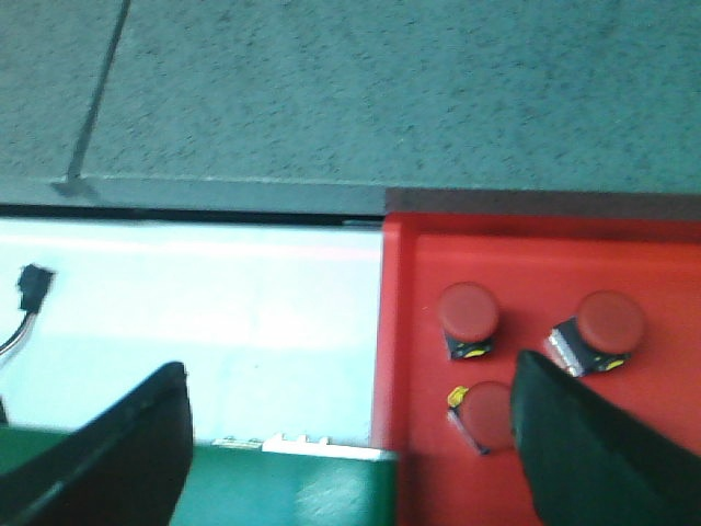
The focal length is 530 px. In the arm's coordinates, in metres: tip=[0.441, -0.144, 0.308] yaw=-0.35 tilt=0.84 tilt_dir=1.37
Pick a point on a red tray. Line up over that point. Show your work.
Red tray: pixel (658, 263)
Spot straight below the gripper: (429, 479)
Gap right in the picture ≈ 0.178 m
Gap up in the picture ≈ 0.136 m
Picture right, in the arm's axes = (cos(yaw), sin(yaw)) = (cos(-0.35), sin(-0.35)) = (0.939, -0.343)
Picture up, in the arm's axes = (-sin(yaw), cos(yaw)) = (0.343, 0.939)
Move = gap right * picture right + gap up * picture up = 0.178 * (0.939, -0.343) + 0.136 * (0.343, 0.939) = (0.214, 0.067) m
Target = tip + move = (0.441, -0.144) + (0.214, 0.067) = (0.655, -0.077) m
Length of the move = sqrt(0.214^2 + 0.067^2) = 0.224 m
Lined up before the move (within 0.02 m)? 0.224 >= 0.02, so no
